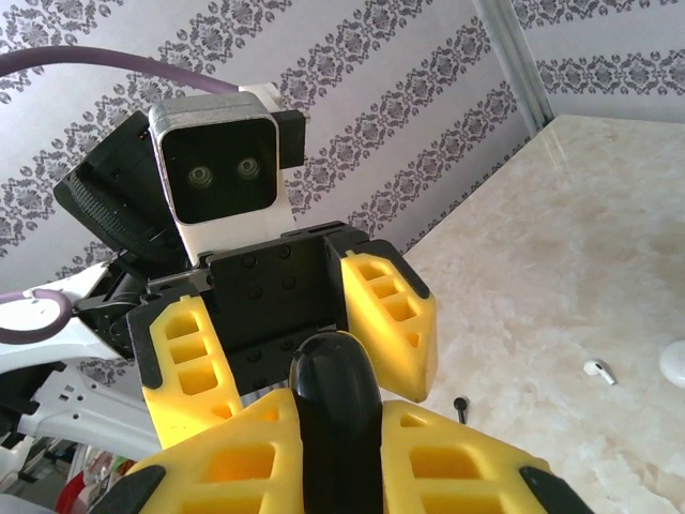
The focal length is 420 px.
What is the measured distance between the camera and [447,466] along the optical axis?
0.07 m

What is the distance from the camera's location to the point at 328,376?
0.09 meters

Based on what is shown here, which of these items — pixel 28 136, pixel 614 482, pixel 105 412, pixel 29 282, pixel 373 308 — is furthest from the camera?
pixel 29 282

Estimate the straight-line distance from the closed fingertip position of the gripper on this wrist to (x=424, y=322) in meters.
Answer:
0.07

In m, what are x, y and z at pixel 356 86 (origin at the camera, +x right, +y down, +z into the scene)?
(0.024, -0.301, 0.720)

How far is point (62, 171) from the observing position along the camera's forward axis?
615mm

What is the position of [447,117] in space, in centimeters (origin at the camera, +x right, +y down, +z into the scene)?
(20.0, -27.5, 80.0)

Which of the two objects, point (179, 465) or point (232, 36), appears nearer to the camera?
point (179, 465)

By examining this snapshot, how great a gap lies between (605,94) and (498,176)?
0.21 m

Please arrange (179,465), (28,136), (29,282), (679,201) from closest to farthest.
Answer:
1. (179,465)
2. (679,201)
3. (28,136)
4. (29,282)

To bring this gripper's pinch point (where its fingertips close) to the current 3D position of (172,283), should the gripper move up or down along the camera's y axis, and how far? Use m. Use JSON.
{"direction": "up", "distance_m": 0.026}

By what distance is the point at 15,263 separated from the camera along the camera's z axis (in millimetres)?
637

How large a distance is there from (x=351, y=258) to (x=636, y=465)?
370 millimetres

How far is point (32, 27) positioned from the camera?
54.5cm

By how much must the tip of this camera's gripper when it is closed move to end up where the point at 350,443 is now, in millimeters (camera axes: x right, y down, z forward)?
(1, 0, -12)

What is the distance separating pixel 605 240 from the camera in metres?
0.55

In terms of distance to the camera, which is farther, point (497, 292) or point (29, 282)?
point (29, 282)

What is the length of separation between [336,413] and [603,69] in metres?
0.79

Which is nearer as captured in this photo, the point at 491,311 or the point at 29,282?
the point at 491,311

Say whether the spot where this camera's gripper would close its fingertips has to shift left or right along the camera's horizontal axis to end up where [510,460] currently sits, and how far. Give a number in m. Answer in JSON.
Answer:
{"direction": "right", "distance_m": 0.025}

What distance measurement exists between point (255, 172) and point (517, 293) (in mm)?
502

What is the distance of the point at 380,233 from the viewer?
0.83 metres

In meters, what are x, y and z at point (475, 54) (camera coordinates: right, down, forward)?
(0.246, -0.383, 0.772)

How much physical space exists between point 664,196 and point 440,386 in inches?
14.96

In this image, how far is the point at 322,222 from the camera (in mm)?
790

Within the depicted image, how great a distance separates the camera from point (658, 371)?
41.0 centimetres

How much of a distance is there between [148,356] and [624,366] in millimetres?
468
